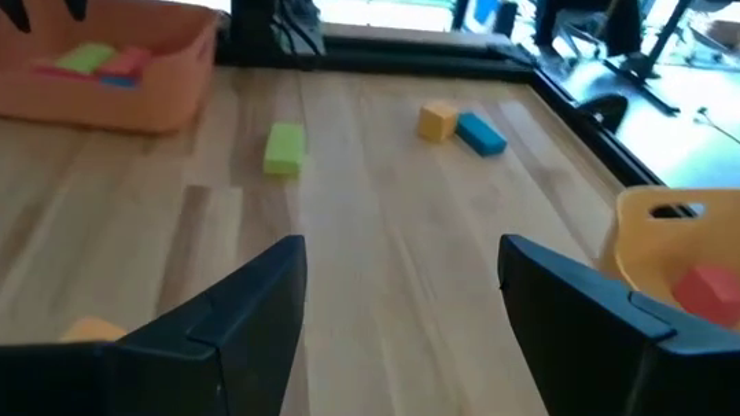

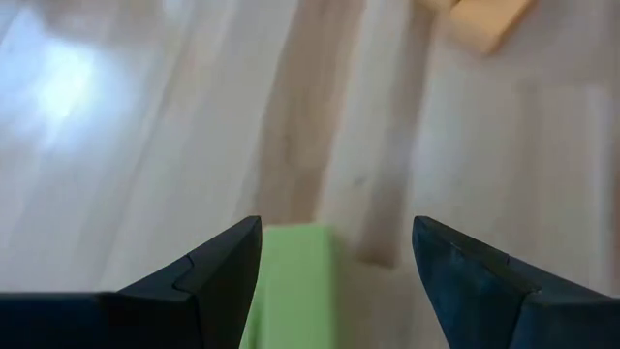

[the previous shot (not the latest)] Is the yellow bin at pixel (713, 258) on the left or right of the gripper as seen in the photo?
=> right
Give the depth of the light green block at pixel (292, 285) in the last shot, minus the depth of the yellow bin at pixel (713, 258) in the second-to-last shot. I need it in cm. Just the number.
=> -16.9
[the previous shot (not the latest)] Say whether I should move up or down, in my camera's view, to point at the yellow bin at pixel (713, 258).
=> down
